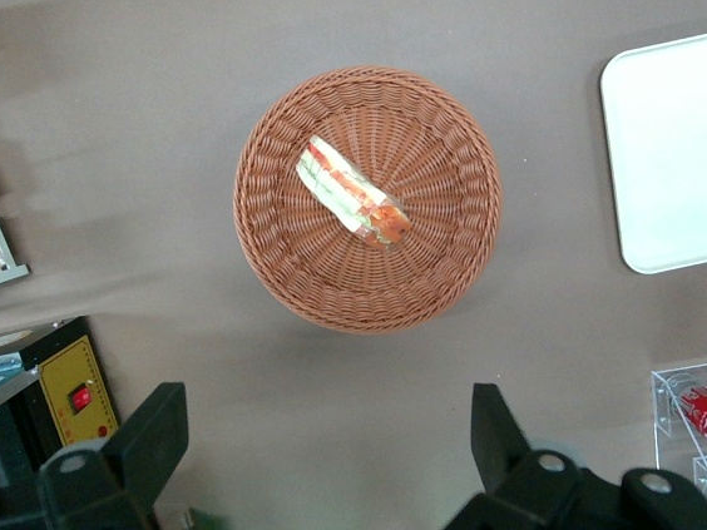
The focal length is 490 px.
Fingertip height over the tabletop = 43 cm.
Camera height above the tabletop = 58 cm.
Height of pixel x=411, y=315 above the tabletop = 5 cm.
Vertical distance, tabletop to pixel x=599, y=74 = 0 cm.
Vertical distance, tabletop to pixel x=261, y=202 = 3 cm.
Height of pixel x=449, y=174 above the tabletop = 2 cm.
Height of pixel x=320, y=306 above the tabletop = 4 cm.
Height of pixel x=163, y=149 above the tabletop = 0 cm.
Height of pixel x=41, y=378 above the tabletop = 10 cm.
